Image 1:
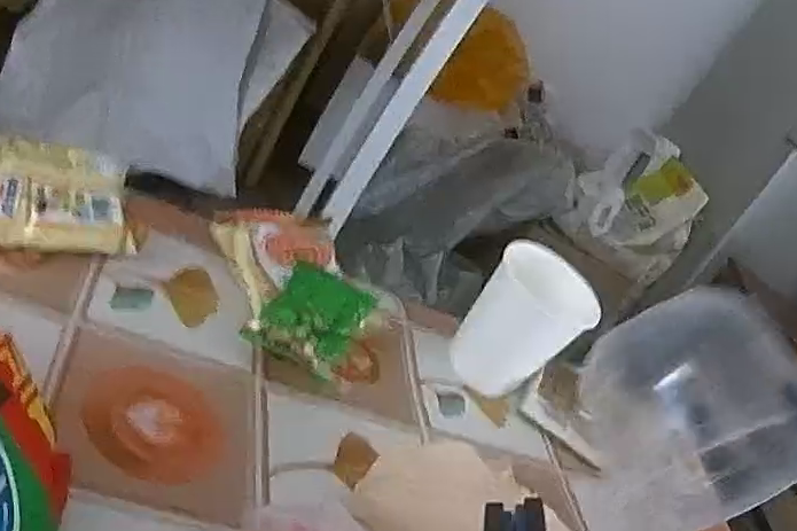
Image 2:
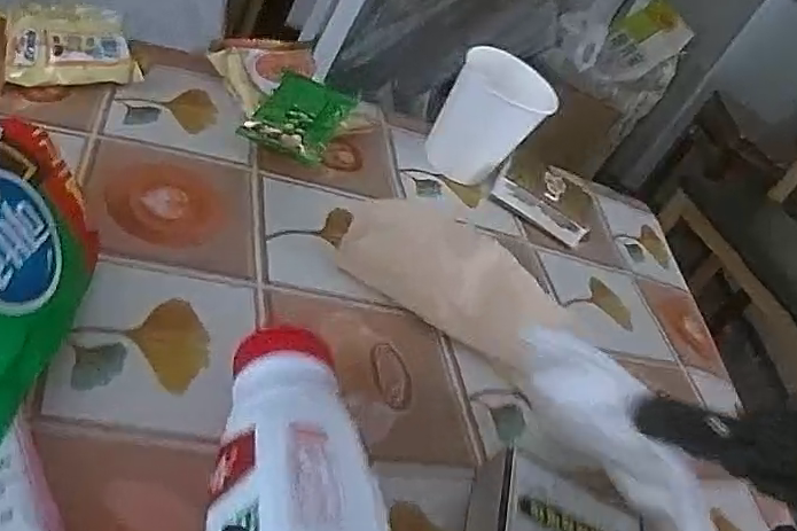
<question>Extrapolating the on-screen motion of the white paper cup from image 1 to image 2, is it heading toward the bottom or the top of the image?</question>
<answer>the top</answer>
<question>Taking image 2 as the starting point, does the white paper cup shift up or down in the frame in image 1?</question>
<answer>down</answer>
